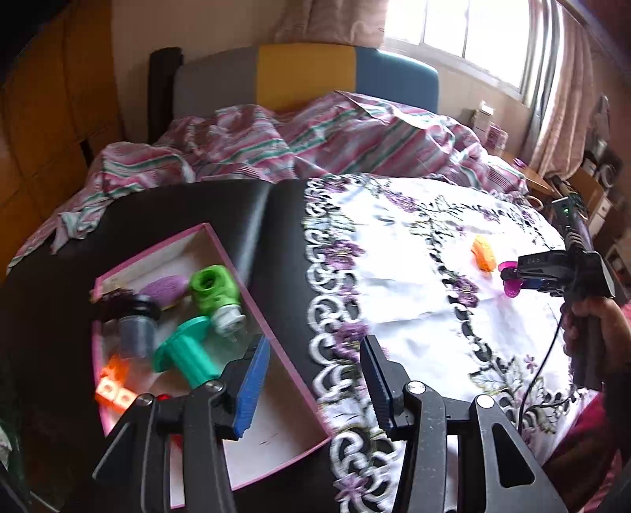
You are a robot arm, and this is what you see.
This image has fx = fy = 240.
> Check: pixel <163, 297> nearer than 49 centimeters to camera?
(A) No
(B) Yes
B
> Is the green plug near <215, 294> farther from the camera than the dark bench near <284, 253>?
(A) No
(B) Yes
A
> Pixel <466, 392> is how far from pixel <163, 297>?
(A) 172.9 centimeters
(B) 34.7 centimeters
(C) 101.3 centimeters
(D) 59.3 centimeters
B
